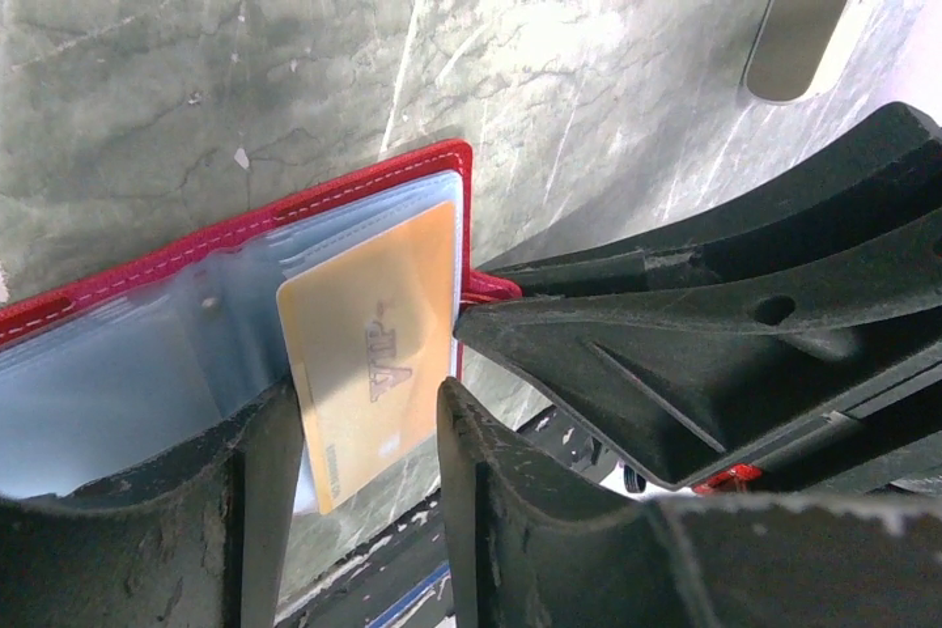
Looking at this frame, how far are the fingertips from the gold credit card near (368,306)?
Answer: 2 cm
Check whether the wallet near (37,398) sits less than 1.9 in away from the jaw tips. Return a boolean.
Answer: False
